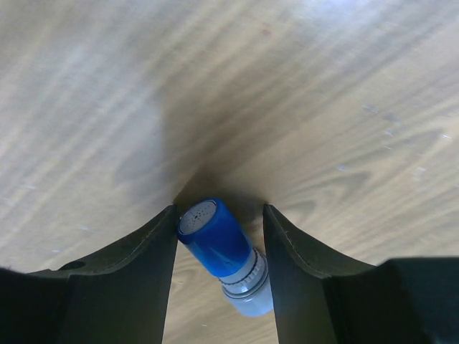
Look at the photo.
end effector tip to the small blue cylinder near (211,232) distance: 2.0 centimeters
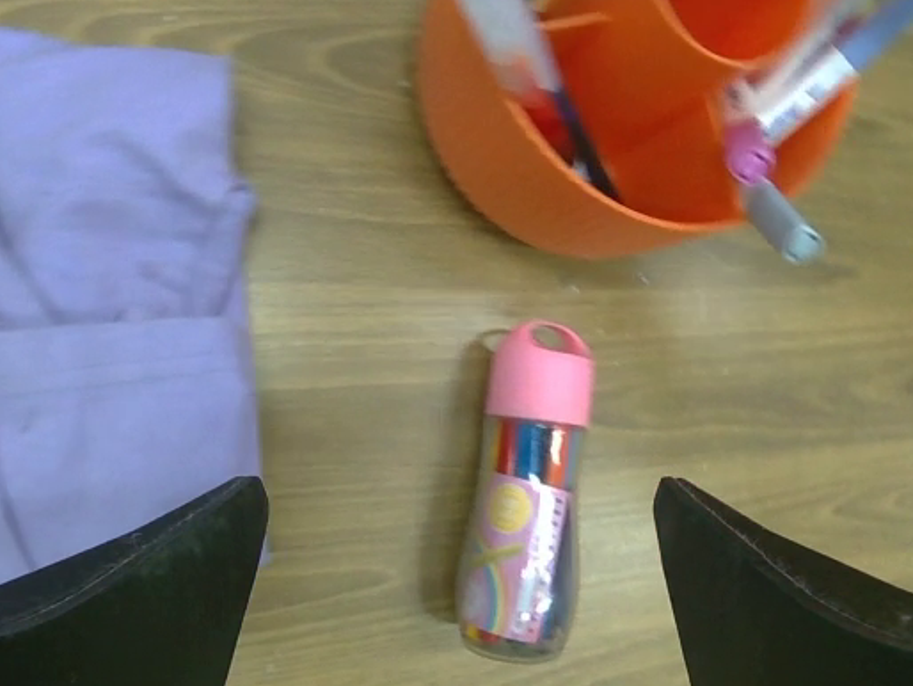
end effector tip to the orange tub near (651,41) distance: 14.9 centimeters
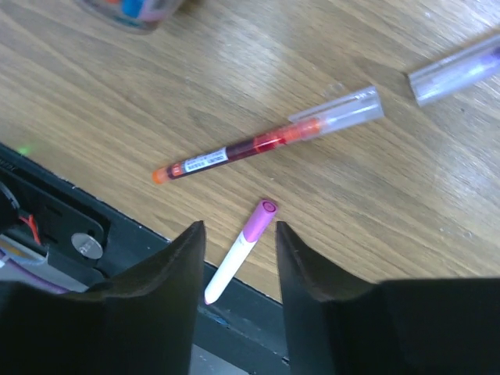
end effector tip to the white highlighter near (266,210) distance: 4.3 centimeters
